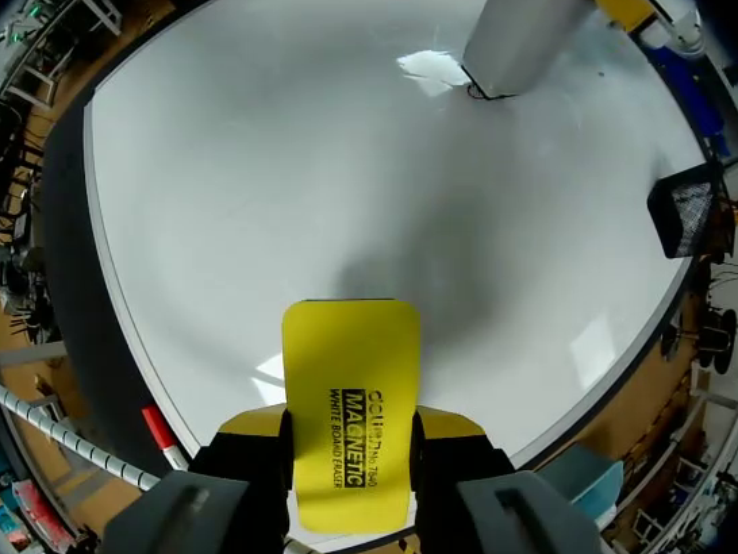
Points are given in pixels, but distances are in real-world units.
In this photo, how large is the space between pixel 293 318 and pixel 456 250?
0.117 meters

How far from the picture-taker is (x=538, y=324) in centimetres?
17.1

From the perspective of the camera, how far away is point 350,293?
0.169 meters

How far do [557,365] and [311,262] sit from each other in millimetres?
190

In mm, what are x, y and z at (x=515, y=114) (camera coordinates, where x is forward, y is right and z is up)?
(179, 119, 130)

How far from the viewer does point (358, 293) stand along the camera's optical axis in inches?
6.66

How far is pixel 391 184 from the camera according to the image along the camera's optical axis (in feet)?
0.569

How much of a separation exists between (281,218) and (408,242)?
0.264 ft

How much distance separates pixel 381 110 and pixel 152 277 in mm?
207

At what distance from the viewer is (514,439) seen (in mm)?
168

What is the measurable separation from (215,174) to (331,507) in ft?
0.682

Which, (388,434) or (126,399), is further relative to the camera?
(126,399)

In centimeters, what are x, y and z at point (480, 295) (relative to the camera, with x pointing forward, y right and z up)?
(17.1, 7.1, -1.1)

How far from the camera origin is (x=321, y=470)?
3.34 inches

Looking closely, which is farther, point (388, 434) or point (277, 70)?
point (277, 70)

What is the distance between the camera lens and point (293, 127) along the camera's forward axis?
0.175 metres

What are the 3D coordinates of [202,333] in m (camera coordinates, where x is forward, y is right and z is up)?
(0.165, -0.112, -0.037)

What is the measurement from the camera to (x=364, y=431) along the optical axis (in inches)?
3.45

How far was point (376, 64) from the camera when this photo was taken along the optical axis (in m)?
0.179

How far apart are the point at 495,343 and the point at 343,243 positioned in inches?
4.59

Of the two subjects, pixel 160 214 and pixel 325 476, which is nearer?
pixel 325 476
